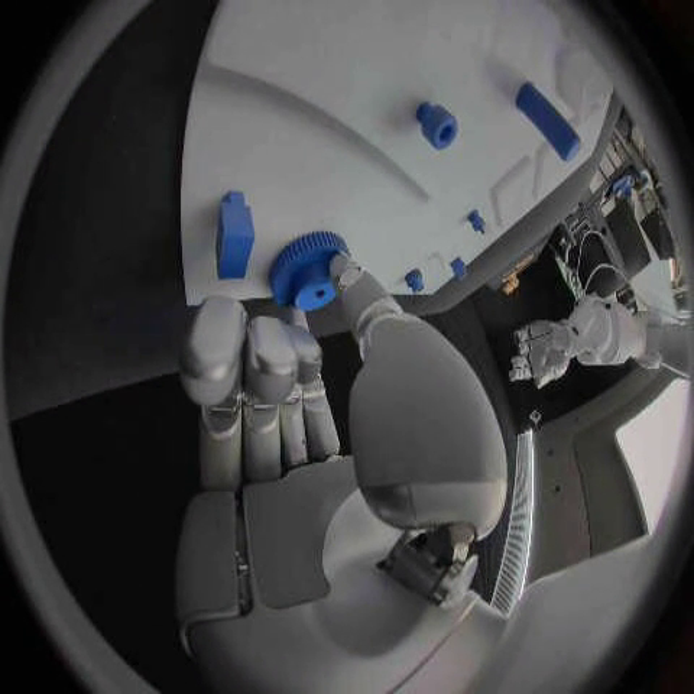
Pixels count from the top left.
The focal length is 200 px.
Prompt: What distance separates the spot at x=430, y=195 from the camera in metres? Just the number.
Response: 0.117

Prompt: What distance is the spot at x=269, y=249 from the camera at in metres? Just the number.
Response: 0.108

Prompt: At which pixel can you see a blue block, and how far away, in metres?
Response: x=234, y=236, 0.062 meters

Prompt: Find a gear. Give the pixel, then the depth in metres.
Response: x=305, y=269, 0.117 meters

